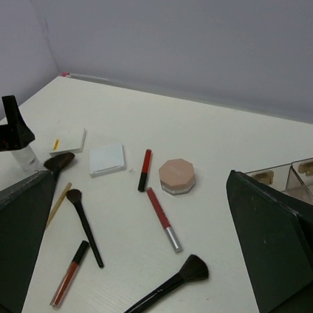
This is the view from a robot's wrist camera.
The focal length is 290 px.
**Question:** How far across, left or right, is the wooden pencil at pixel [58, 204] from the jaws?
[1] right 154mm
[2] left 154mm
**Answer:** 2

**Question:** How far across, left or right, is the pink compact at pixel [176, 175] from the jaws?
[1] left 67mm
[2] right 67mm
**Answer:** 2

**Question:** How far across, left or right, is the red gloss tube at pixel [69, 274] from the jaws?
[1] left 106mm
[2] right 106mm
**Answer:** 1

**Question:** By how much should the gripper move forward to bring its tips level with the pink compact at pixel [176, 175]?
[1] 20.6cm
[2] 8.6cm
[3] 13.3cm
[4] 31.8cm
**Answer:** 1

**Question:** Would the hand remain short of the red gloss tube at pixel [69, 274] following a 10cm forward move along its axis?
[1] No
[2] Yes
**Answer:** 1

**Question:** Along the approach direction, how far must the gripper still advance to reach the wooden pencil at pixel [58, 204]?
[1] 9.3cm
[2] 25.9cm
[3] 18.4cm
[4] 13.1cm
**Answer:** 3

